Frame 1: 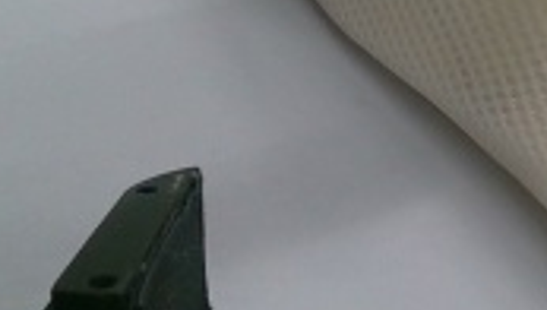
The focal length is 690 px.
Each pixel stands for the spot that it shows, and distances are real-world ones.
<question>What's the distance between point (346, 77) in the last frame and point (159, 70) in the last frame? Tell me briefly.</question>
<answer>My estimate is 65 mm.</answer>
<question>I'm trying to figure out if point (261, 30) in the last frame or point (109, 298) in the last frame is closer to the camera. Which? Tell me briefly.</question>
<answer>Point (109, 298) in the last frame is nearer the lens.</answer>
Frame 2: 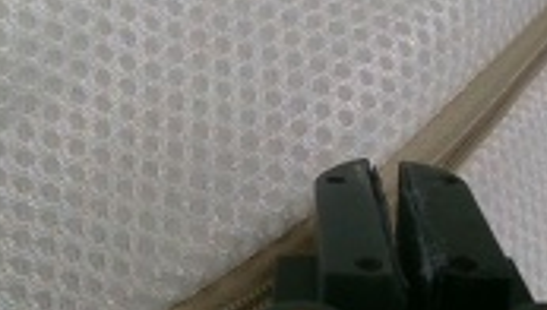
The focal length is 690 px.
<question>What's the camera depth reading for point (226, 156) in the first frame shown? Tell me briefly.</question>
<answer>Roughly 219 mm.</answer>
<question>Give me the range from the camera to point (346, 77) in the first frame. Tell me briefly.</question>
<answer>That's 247 mm.</answer>
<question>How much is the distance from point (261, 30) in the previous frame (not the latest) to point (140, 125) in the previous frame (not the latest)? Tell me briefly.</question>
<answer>Best guess: 59 mm.</answer>
